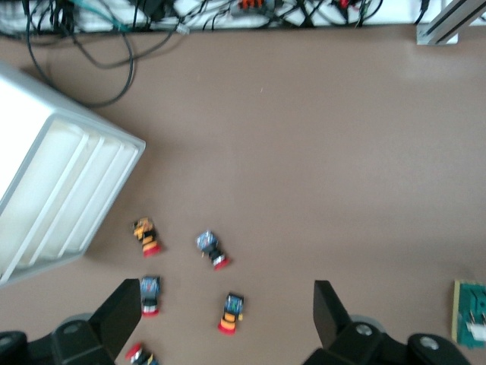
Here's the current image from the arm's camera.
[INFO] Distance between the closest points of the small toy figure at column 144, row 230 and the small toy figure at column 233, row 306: 168 millimetres
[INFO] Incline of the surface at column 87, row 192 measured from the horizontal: 87°
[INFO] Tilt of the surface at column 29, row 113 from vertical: 86°
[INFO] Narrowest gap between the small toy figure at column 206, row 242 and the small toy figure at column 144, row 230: 78 millimetres
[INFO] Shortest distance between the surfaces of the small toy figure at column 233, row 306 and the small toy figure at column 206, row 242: 54 millimetres
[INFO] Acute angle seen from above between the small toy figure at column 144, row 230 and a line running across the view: 67°
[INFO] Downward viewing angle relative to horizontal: 87°
